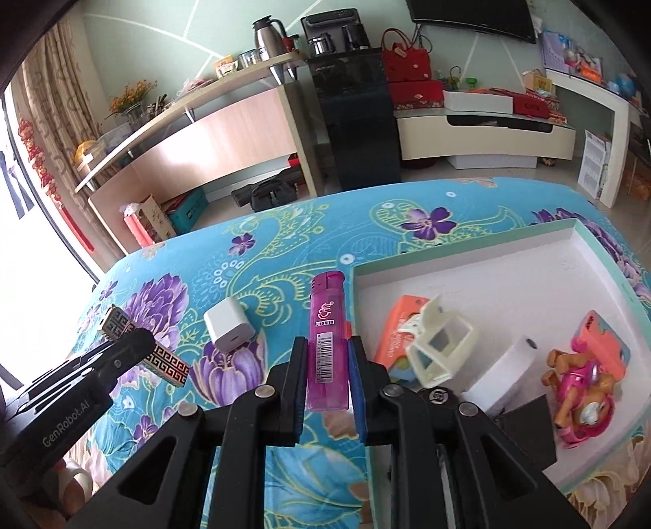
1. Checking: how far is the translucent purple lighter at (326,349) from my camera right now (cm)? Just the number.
11.6
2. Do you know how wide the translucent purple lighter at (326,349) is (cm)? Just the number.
1.8
